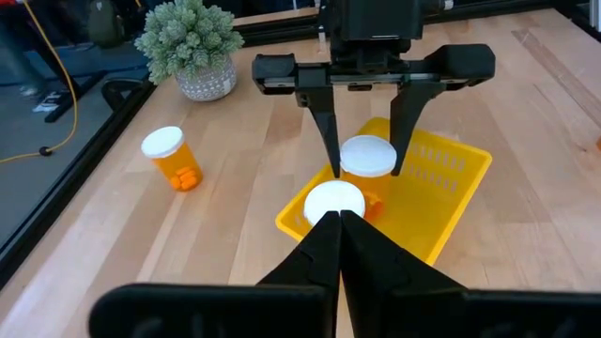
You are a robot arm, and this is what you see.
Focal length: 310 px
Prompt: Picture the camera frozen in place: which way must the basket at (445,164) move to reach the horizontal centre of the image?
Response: left

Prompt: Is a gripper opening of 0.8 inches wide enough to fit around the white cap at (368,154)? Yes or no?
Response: no

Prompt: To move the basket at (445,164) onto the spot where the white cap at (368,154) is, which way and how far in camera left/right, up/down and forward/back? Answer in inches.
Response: 3.1 inches left, 0.3 inches up, 1.5 inches back

